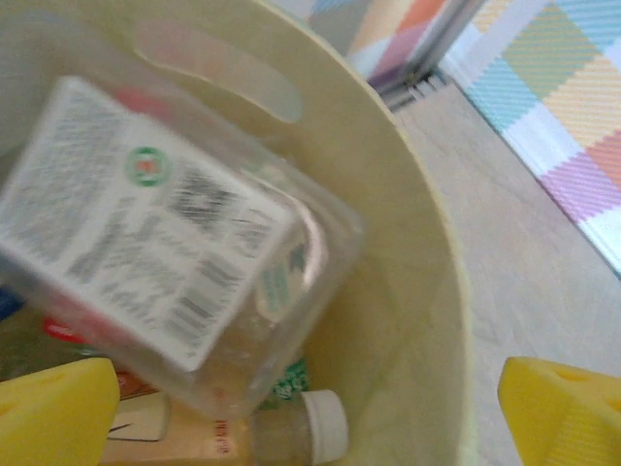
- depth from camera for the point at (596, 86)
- 46.4 centimeters.
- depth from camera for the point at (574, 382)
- 7.6 centimeters.
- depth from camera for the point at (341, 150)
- 18.1 centimeters.
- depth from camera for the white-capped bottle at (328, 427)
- 15.6 centimeters.
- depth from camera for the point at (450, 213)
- 51.6 centimeters.
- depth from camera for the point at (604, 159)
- 49.6 centimeters.
